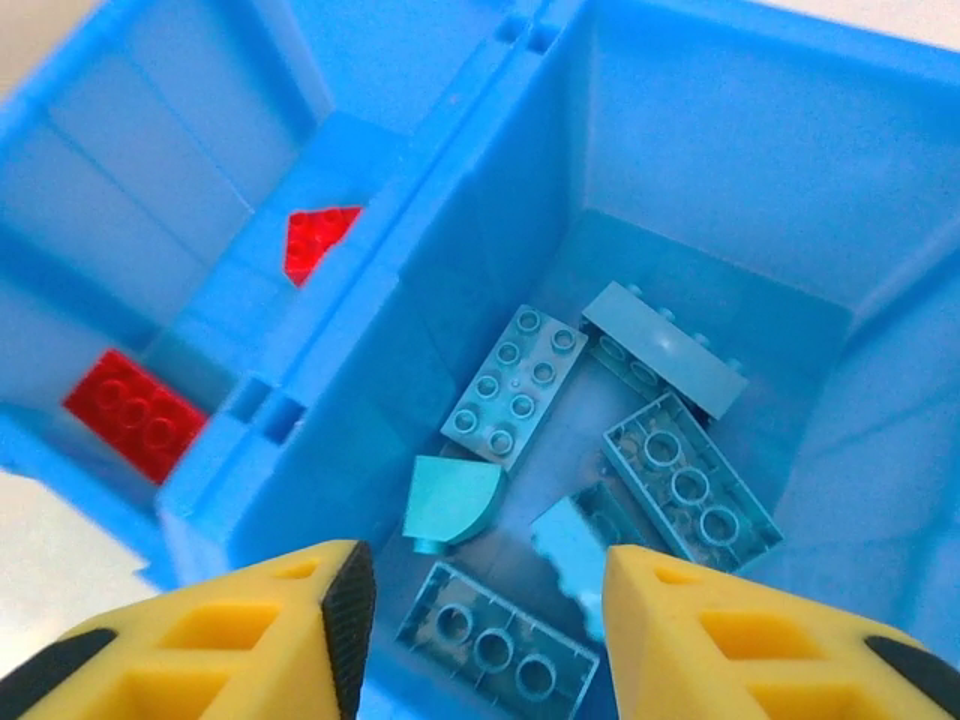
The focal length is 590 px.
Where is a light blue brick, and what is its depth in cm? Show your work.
Position in the image: (708, 516)
Opposite edges: (633, 416), (745, 566)
Size in the image = sqrt((745 - 633)**2 + (566 - 416)**2) = 187 px
Real size ~ 6.3 cm
Depth = focal length * real size / size in the image = 590 * 6.3 / 187 = 19.9 cm
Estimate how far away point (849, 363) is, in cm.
22.2
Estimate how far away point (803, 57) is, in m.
0.167
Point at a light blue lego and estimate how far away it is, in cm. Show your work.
Position in the image: (531, 671)
Opposite edges: (474, 689), (521, 611)
Size in the image = sqrt((521 - 474)**2 + (689 - 611)**2) = 91 px
Real size ~ 3.0 cm
Depth = focal length * real size / size in the image = 590 * 3.0 / 91 = 19.5 cm
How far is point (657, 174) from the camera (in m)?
0.236
